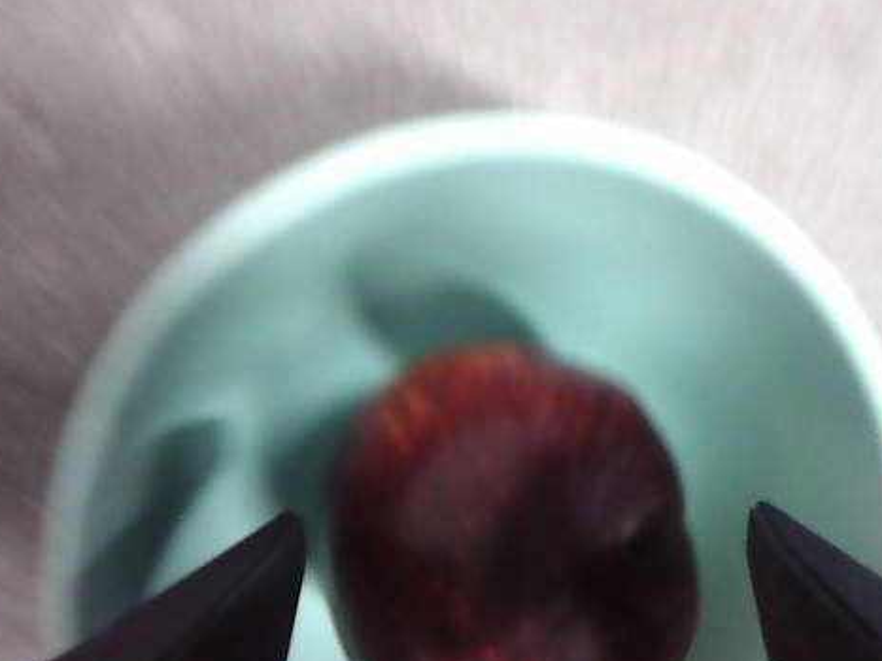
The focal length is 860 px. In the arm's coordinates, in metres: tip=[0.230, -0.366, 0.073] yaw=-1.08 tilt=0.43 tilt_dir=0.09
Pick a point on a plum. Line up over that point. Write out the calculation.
Plum: at (514, 573)
Going straight down, the gripper lands at: (536, 532)
Error right in the picture: about -0.005 m
Error up in the picture: about -0.002 m
Picture right, in the arm's axes = (cos(yaw), sin(yaw)) = (cos(-1.08), sin(-1.08)) = (0.471, -0.882)
Picture up, in the arm's axes = (-sin(yaw), cos(yaw)) = (0.882, 0.471)
Move = error right * picture right + error up * picture up = -0.005 * (0.471, -0.882) + (-0.002) * (0.882, 0.471) = (-0.004, 0.003) m
Target = tip + move = (0.230, -0.366) + (-0.004, 0.003) = (0.226, -0.363) m
Distance to move = sqrt((-0.004)^2 + 0.003^2) = 0.005 m
Lined up before the move (within 0.02 m)? 0.005 < 0.02, so yes
